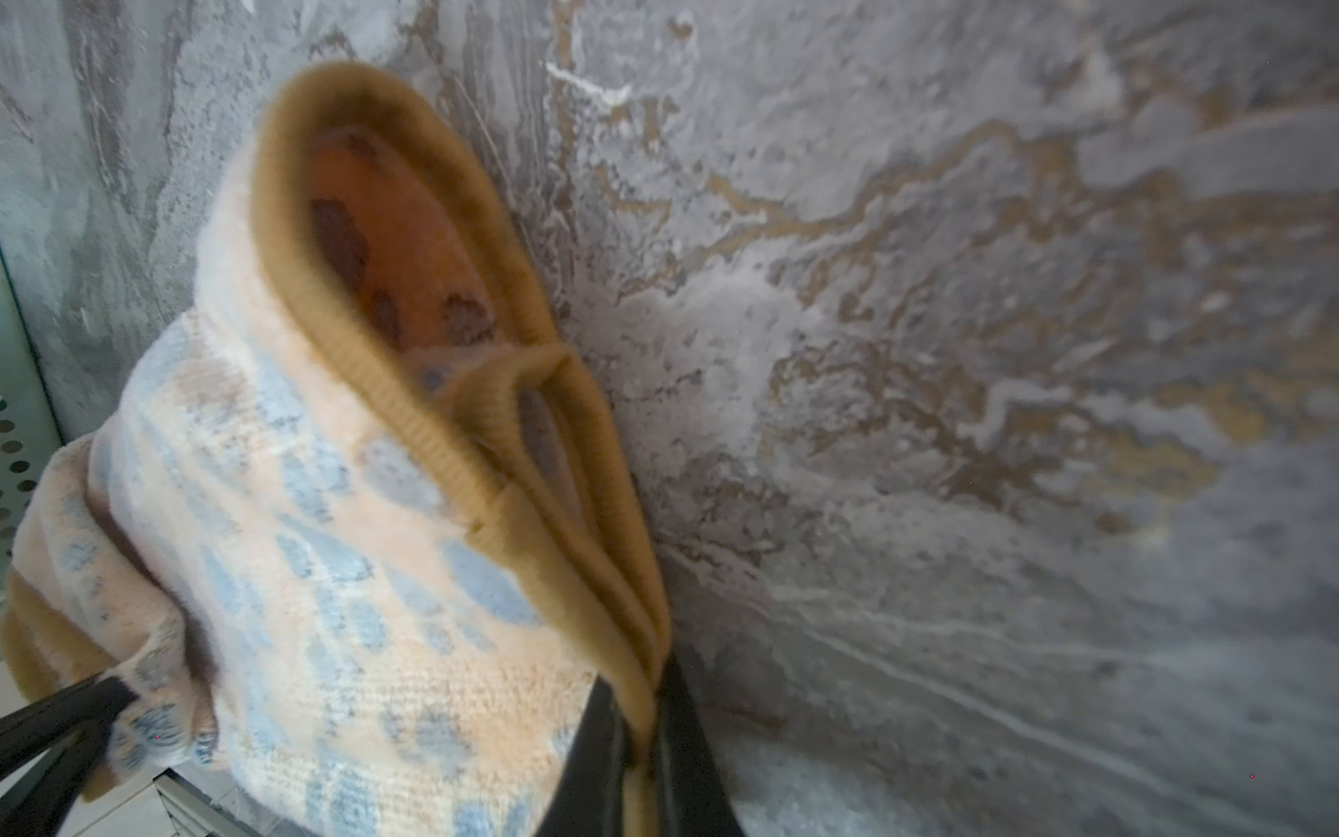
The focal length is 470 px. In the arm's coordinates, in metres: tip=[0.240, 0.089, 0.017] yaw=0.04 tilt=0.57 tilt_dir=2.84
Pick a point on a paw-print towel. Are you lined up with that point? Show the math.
Paw-print towel: at (337, 542)
Going straight down, the gripper lands at: (650, 653)
Offset right in the picture ≈ -0.069 m
Offset up in the picture ≈ 0.017 m
Picture right, in the arm's axes = (cos(yaw), sin(yaw)) = (cos(0.04), sin(0.04)) = (0.999, 0.040)
Picture up, in the arm's axes = (-sin(yaw), cos(yaw)) = (-0.040, 0.999)
Move = offset right × picture right + offset up × picture up = -0.069 × (0.999, 0.040) + 0.017 × (-0.040, 0.999) = (-0.070, 0.014) m
New position = tip + move = (0.240, 0.089) + (-0.070, 0.014) = (0.170, 0.103) m
Length of the move = √((-0.070)² + 0.014²) = 0.071 m
Lined up (within 0.02 m)? 0.071 ≥ 0.02, so no
